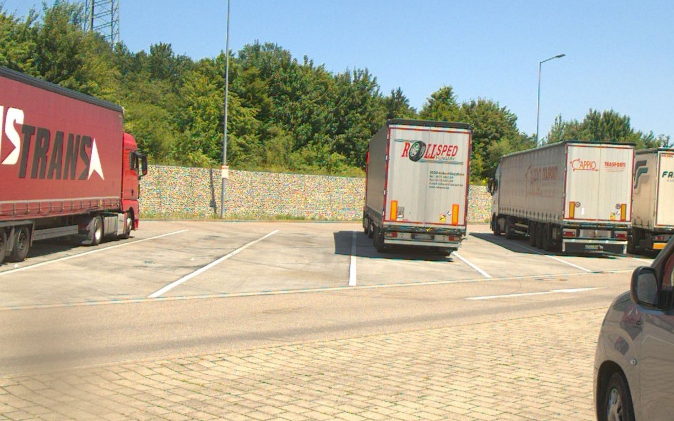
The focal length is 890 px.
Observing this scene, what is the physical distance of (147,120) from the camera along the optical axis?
48800 mm

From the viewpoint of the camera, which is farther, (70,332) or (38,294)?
(38,294)

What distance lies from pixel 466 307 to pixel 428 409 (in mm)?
8029

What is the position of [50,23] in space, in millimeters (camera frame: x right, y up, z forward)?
(-14269, 8898, 44986)

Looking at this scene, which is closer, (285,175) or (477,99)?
(285,175)

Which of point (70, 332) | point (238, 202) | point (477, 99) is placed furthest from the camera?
point (477, 99)

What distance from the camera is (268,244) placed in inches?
1206

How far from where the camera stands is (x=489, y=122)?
70654 mm

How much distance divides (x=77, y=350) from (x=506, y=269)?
17017mm

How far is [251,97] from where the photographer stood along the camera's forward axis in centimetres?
5553

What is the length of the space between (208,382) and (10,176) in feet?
44.9

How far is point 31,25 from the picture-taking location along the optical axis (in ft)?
147

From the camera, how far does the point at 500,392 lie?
7.16 metres

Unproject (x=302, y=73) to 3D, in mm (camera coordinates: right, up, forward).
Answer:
(-2275, 8583, 58689)

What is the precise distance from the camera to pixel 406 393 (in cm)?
693

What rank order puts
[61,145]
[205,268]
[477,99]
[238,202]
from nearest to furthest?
[205,268], [61,145], [238,202], [477,99]

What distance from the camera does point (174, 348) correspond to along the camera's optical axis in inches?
376

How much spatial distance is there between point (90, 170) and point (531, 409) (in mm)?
20378

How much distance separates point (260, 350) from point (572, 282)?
45.2 ft

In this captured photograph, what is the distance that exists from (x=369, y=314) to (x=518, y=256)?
18.1 metres

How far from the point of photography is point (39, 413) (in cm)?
616

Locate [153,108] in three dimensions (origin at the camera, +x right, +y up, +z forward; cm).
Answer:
(-1026, 543, 5030)

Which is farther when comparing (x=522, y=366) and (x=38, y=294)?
(x=38, y=294)
